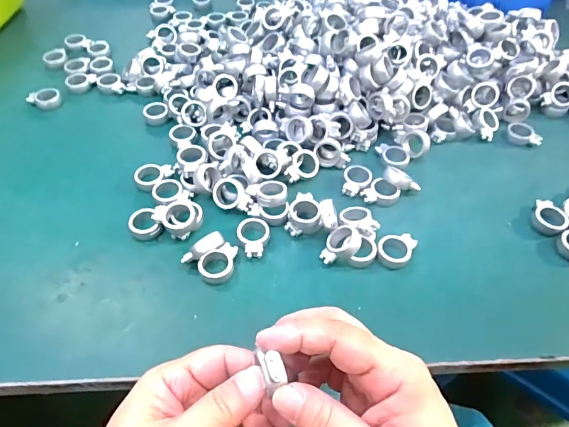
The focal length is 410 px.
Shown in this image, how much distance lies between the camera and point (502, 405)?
0.847 meters

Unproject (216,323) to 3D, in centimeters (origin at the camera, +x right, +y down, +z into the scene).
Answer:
(-4.8, 7.7, 29.0)

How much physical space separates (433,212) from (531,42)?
232mm

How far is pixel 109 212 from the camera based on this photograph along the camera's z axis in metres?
0.349

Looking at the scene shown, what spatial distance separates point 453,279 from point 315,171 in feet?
0.476

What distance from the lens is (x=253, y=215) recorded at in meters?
0.341

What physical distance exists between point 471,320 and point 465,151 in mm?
180

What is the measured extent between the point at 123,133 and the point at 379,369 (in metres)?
0.340

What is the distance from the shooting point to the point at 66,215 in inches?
13.56

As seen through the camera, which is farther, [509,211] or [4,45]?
[4,45]

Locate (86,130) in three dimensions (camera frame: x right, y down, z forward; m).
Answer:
(-0.200, -0.083, 0.418)

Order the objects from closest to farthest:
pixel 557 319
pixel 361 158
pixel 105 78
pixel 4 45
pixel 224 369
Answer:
pixel 224 369 < pixel 557 319 < pixel 361 158 < pixel 105 78 < pixel 4 45

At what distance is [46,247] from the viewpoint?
322 mm

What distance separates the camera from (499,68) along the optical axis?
429 mm

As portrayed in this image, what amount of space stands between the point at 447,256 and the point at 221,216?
7.28 inches

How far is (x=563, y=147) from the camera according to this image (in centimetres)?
41.1

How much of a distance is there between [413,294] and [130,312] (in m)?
0.207

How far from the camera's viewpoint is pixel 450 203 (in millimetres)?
362

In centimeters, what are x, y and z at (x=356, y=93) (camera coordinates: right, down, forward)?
(6.9, -11.5, 39.8)

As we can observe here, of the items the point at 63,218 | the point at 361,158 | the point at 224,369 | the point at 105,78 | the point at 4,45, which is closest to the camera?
the point at 224,369

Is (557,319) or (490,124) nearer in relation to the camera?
(557,319)

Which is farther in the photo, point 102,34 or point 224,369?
point 102,34

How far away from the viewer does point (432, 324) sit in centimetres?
29.2
